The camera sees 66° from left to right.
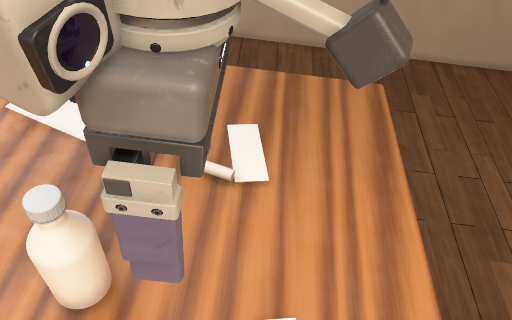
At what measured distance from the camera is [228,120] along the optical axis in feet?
2.135

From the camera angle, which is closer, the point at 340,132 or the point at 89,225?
the point at 89,225

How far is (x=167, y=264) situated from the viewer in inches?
7.96

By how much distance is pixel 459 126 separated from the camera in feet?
6.250

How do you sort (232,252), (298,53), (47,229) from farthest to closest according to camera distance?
(298,53) → (232,252) → (47,229)

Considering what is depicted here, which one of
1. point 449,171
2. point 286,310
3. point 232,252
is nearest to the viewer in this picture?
point 286,310

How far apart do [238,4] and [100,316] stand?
38.1cm

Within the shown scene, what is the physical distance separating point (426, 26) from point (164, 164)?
6.646ft

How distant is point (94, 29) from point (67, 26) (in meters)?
0.011

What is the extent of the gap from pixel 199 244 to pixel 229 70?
1.233 feet

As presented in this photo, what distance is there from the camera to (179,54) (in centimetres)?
14.8

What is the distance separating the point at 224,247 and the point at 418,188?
1316mm

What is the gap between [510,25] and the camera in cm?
210.2

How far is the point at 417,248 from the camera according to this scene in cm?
51.8

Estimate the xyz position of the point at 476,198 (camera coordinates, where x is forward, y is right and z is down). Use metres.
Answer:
(1.599, 0.893, 0.156)

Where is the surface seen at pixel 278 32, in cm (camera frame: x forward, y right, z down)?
(222.5, 12.7, -71.9)

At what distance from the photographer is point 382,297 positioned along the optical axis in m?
0.466

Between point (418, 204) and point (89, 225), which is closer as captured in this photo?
point (89, 225)

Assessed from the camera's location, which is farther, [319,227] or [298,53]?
[298,53]

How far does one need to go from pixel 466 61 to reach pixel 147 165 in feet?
8.286

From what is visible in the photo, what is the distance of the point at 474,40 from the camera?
85.76 inches

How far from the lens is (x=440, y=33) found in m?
2.162

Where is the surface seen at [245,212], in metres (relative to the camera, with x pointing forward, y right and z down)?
(0.529, -0.014, 0.070)
